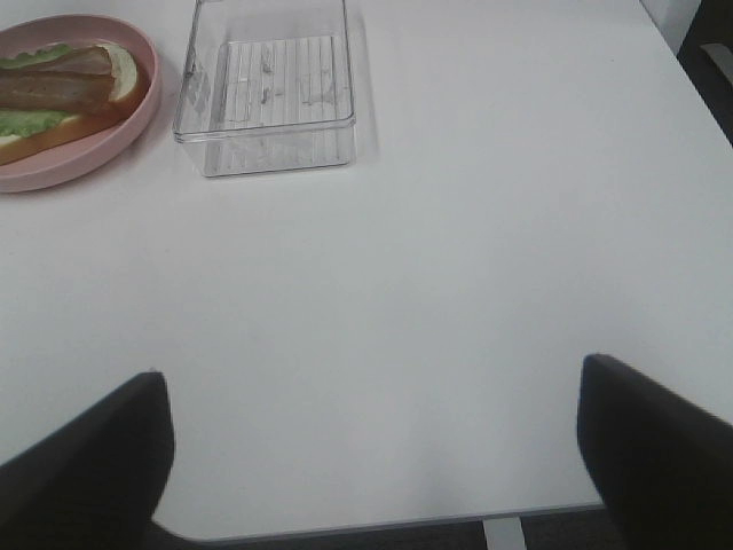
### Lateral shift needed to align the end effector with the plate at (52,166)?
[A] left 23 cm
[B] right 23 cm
[A] left 23 cm

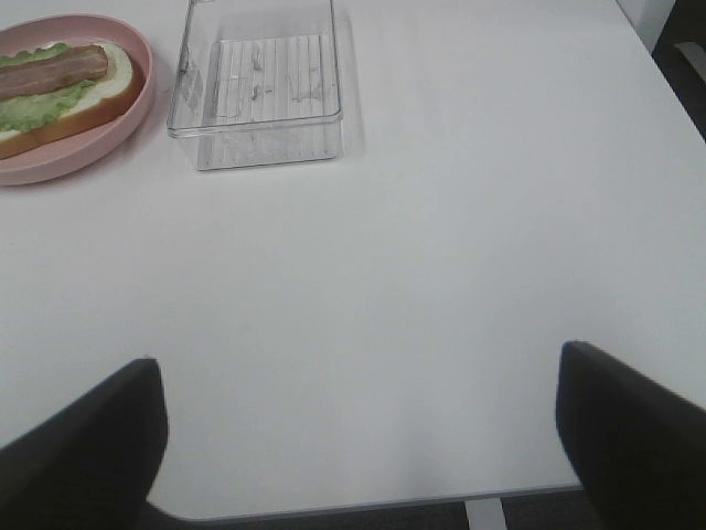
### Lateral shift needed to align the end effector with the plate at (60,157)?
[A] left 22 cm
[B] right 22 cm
[A] left 22 cm

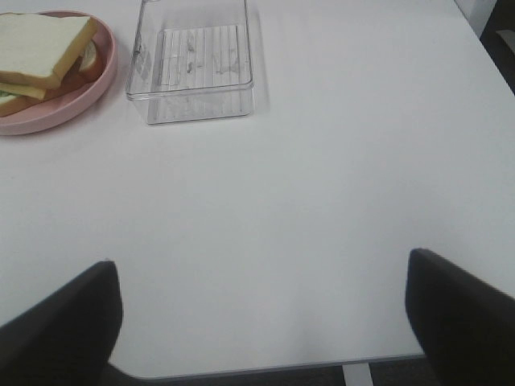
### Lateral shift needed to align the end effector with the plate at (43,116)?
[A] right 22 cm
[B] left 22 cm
[B] left 22 cm

